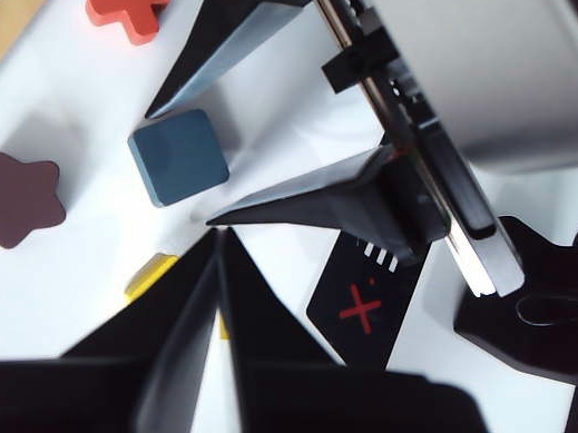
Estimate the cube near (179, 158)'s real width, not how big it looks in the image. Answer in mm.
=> Looks like 38 mm.
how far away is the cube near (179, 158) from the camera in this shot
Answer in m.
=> The camera is 0.221 m from the cube near (179, 158).
